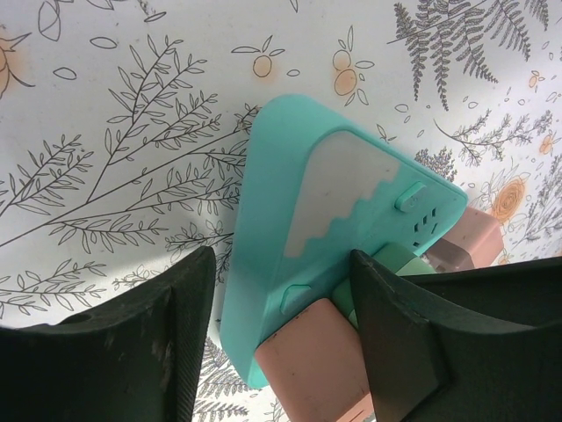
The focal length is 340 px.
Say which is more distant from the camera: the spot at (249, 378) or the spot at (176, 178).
It would be the spot at (249, 378).
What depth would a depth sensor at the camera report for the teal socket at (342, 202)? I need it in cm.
Estimated at 12.4 cm.
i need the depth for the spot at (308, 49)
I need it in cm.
Around 14.5 cm.
